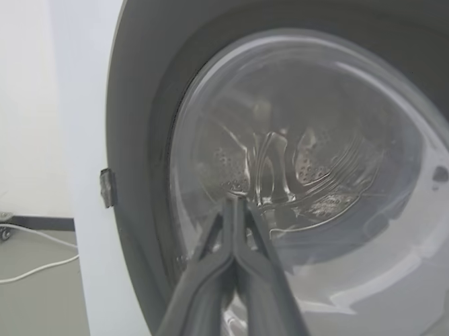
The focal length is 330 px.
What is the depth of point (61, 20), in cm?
35.7
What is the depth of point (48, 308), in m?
0.811
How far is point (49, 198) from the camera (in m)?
1.075
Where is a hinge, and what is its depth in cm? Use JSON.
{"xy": [106, 176], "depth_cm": 39.4}
